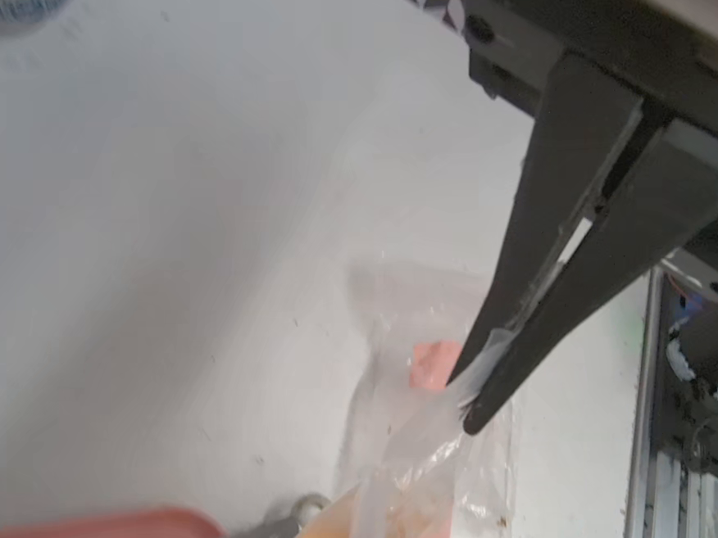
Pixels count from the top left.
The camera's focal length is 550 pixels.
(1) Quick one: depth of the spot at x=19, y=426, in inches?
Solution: The camera is 10.4 in from the spot at x=19, y=426.
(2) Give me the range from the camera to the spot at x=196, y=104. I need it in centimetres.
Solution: It's 42.9 cm away.
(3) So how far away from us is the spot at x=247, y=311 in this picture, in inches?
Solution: Depth: 13.7 in.
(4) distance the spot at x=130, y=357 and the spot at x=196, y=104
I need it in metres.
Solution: ~0.200 m
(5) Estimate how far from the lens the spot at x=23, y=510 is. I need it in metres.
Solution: Roughly 0.244 m from the viewpoint.
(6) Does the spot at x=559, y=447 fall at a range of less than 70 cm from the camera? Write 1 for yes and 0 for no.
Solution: 1
